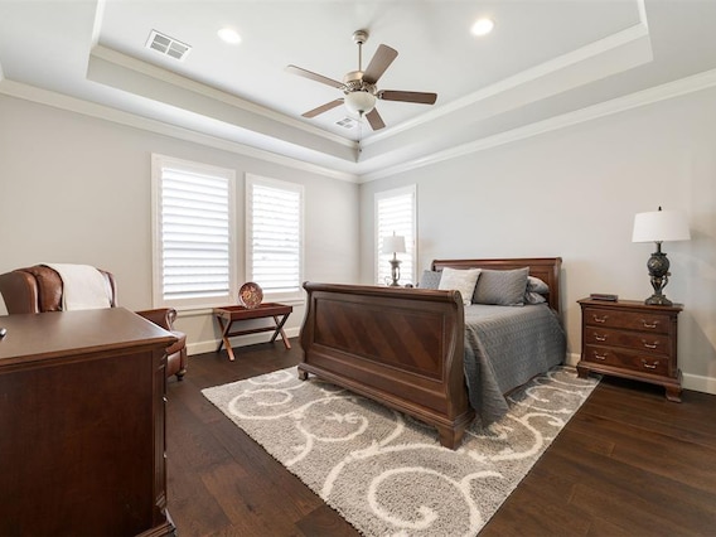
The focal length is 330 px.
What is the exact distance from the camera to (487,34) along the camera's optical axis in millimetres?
2671

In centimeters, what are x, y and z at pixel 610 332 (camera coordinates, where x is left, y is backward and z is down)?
(-229, -283, 58)

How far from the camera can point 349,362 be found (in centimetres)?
267

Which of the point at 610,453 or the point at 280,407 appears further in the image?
the point at 280,407

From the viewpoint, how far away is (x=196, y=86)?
3596mm

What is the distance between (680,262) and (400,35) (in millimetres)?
3187

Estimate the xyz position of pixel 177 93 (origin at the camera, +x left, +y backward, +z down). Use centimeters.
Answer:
(187, -349, -181)

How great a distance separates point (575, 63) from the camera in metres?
2.88

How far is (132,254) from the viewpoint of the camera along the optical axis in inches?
148

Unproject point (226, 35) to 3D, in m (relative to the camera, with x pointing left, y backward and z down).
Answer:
(1.11, -2.83, -1.97)

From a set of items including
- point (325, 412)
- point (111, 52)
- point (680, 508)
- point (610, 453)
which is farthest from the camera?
point (111, 52)

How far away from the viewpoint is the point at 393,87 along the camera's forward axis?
357cm

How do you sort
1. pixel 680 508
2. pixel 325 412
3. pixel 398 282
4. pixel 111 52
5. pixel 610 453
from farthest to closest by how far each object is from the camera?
pixel 398 282, pixel 111 52, pixel 325 412, pixel 610 453, pixel 680 508

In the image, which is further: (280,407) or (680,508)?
(280,407)

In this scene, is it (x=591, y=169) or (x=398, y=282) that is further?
(x=398, y=282)

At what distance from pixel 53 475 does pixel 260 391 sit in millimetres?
1982

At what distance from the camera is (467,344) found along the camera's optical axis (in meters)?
2.11

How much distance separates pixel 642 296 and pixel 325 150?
4.18 metres

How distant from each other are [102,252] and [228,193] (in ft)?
5.02

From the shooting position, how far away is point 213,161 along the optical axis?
431 cm

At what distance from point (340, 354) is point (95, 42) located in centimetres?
340

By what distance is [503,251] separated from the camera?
402 centimetres

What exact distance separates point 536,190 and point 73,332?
163 inches
